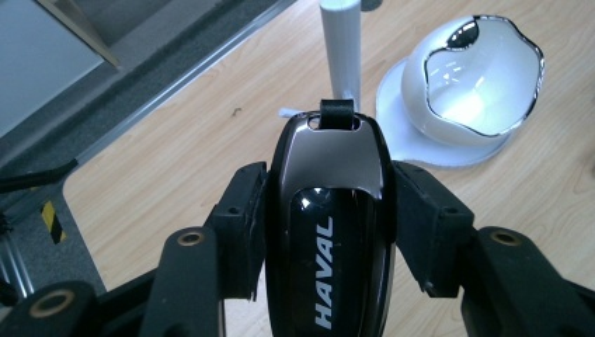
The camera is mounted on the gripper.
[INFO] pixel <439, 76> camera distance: 36.8 cm
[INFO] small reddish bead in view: no
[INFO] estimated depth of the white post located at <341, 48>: 16.6 cm
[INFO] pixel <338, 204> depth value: 9.1 cm
